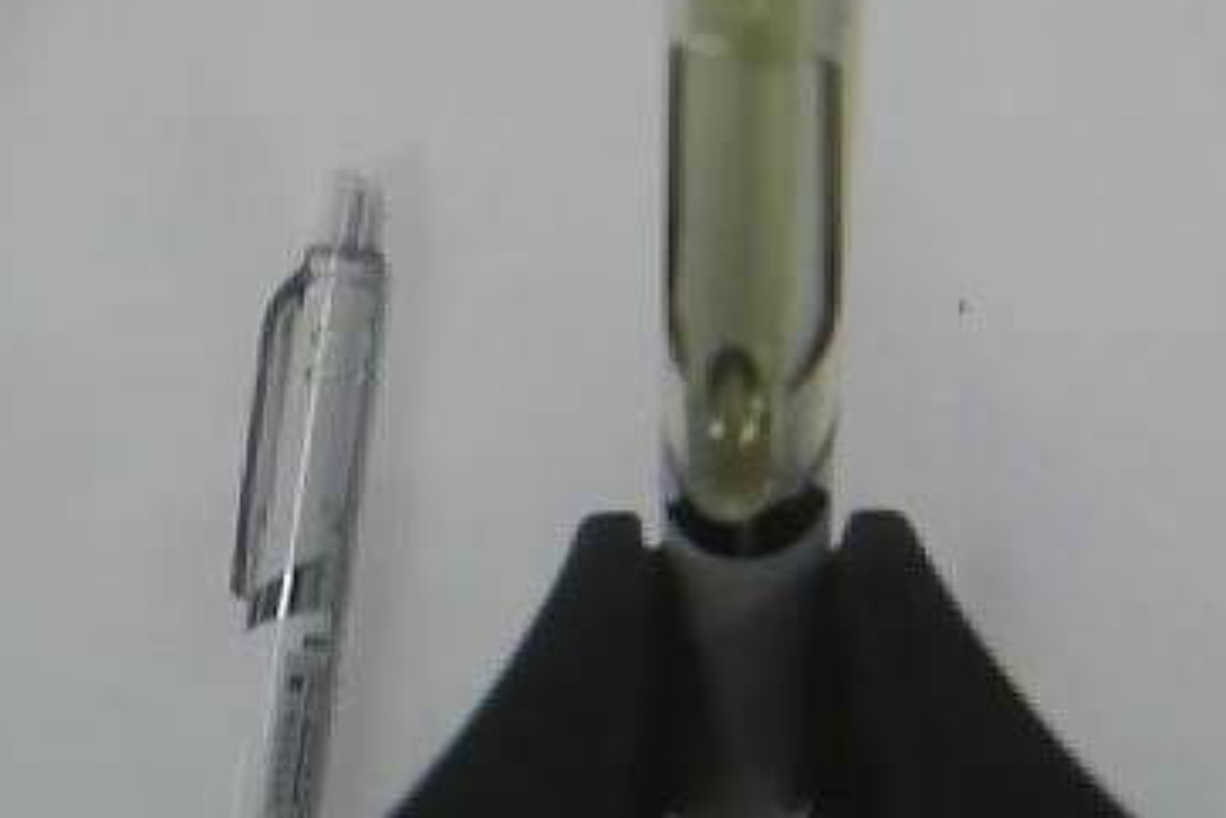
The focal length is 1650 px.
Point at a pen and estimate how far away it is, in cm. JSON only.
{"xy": [319, 346], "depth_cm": 23.3}
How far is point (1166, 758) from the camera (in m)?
0.224
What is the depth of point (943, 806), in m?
0.080
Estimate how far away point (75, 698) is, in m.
0.234
